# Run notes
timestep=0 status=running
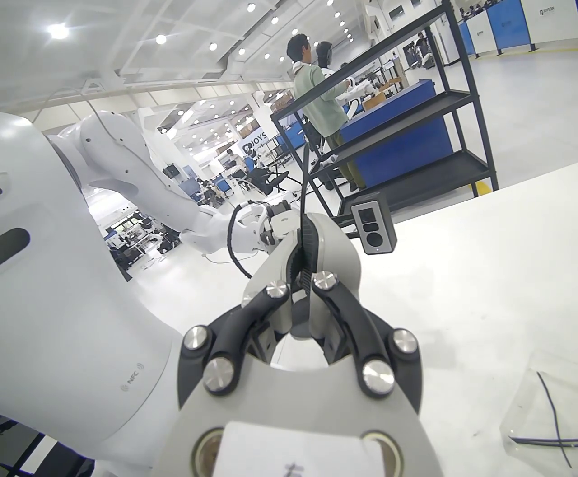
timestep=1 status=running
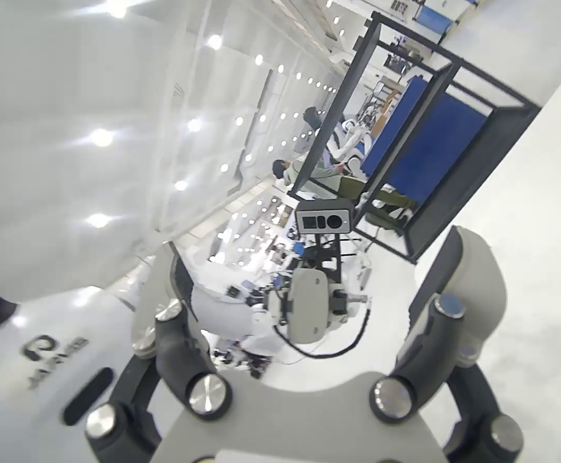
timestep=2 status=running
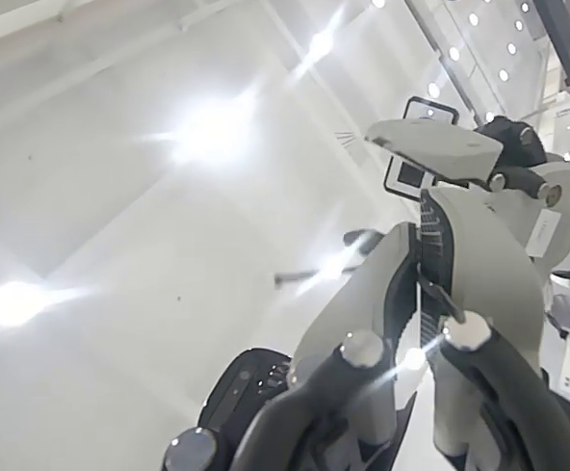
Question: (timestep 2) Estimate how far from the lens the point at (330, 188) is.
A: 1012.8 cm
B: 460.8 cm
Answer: B

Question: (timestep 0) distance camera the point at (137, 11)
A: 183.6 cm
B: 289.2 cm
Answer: B

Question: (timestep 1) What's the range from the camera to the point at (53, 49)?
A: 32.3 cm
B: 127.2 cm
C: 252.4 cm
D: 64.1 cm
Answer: C

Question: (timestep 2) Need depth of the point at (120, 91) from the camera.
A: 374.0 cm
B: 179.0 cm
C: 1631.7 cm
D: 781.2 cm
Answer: A

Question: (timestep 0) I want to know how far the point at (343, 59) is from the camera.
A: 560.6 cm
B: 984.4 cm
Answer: A

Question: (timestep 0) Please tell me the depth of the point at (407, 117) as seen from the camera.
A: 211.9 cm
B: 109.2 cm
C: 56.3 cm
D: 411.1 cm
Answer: B

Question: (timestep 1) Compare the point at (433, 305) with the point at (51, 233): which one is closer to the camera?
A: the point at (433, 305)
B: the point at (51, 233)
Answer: A

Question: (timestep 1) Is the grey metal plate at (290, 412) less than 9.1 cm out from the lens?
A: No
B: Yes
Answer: B

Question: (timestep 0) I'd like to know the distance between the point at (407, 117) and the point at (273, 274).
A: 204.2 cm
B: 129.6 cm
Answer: B

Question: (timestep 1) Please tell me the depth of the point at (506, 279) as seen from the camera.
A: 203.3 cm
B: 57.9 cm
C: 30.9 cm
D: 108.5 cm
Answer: C

